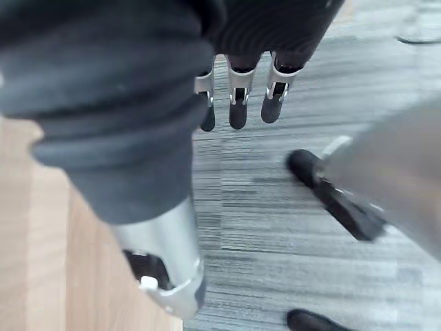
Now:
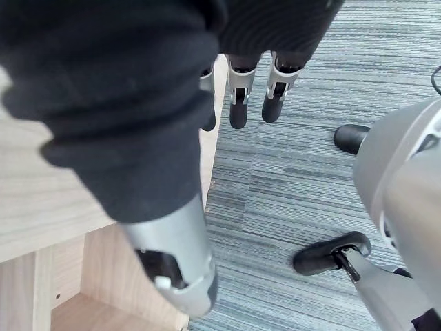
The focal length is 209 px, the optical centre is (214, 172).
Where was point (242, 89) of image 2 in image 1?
on the gripper
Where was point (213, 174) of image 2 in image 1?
hidden
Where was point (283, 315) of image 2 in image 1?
out of view
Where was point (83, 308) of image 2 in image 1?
out of view
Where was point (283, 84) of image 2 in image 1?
on the gripper
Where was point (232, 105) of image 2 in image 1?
on the gripper
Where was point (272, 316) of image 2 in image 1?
out of view
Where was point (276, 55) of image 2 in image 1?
on the gripper
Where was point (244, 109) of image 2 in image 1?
on the gripper
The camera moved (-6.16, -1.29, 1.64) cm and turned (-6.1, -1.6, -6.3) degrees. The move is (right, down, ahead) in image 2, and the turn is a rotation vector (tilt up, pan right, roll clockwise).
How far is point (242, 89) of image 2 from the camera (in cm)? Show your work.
In image 1: it moves with the camera, so can't triangulate
Estimated depth ≈ 14.6 cm
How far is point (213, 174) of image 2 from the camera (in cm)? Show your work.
In image 1: hidden, so can't triangulate
Estimated depth ≈ 61.9 cm
